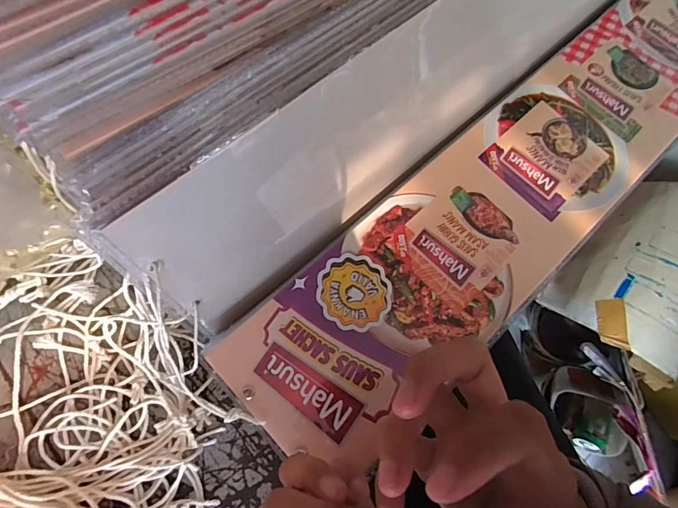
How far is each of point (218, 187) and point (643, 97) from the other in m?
0.373

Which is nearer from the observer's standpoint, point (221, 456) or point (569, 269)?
point (221, 456)

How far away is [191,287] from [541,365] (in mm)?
988

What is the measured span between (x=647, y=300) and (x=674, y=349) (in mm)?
100

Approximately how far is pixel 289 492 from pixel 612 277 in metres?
0.792

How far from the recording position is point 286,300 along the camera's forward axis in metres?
0.290

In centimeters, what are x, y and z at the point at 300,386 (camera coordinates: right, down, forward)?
(-2.5, 8.8, 27.0)

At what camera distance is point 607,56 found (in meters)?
0.375

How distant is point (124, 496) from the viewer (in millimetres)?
262

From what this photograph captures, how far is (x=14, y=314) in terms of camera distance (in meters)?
0.325

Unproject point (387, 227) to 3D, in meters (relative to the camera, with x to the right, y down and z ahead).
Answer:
(0.037, -0.019, 0.310)

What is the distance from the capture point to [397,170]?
0.333 metres

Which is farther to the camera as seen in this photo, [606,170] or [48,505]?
[606,170]

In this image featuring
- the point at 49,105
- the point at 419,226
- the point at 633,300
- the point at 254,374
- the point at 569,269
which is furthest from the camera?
the point at 569,269

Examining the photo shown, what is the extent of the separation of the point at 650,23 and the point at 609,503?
429 mm

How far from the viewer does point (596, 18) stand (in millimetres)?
390

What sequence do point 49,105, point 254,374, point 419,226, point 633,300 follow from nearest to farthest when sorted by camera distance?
point 49,105 < point 254,374 < point 419,226 < point 633,300

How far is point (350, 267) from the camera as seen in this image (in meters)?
0.299

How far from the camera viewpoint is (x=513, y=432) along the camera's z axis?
0.128 m

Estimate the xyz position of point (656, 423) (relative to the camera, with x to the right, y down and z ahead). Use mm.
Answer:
(781, 416, 958)

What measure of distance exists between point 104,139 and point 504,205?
0.892 feet

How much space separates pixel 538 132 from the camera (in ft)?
1.126

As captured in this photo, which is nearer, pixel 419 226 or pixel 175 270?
pixel 175 270
